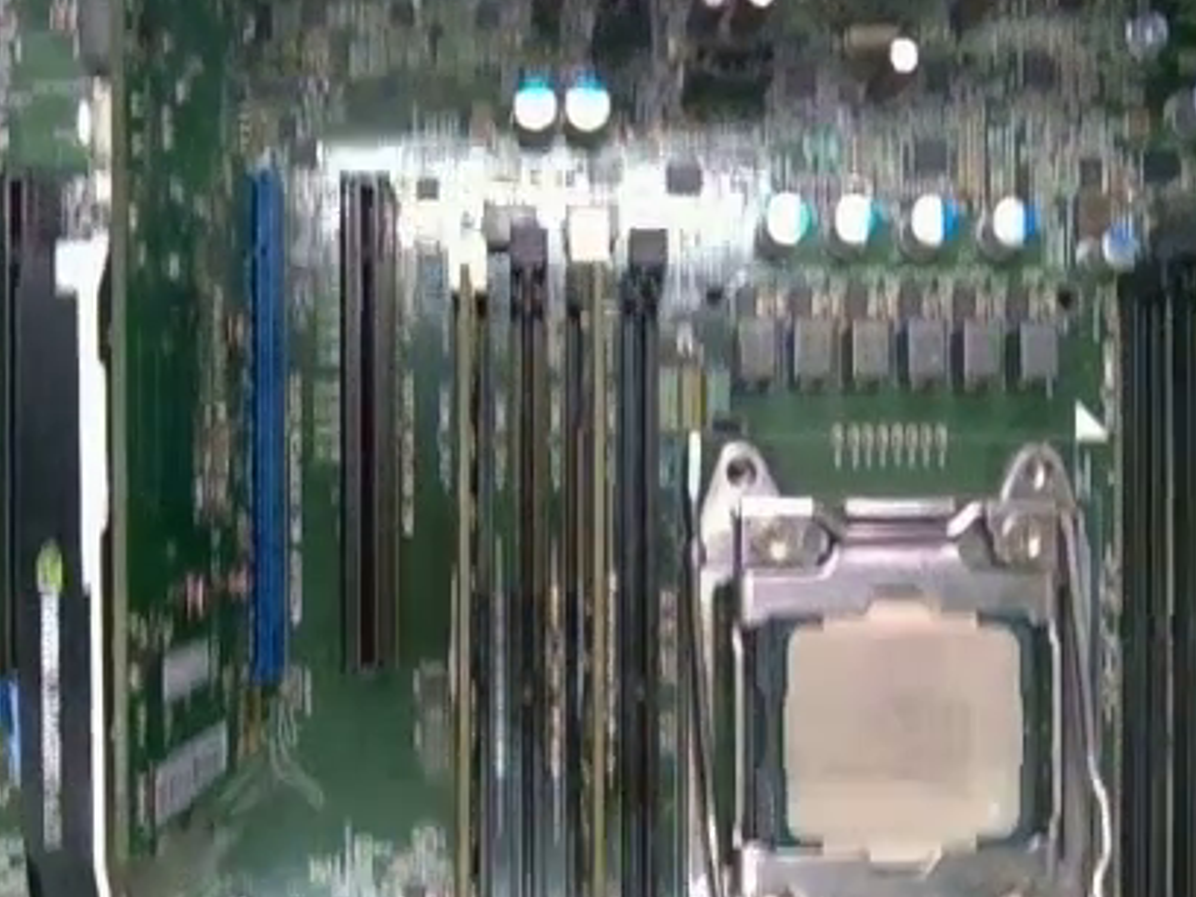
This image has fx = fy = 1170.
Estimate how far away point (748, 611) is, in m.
0.21
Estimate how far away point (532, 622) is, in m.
0.21
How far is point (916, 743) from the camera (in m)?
0.21
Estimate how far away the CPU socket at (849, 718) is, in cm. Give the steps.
Actual size ≈ 7.3 cm
Edges: (699, 718), (1094, 718)
Size in the image = 1094 − 699 = 395 px
Depth = focal length × actual size ÷ size in the image = 1170 × 7.3 ÷ 395 = 21.6 cm
